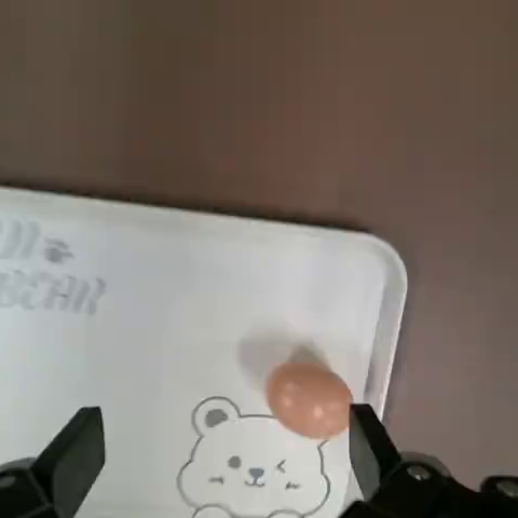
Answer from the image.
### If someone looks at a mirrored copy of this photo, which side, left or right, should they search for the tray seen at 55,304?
Right

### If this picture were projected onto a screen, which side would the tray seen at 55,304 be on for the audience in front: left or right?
Left

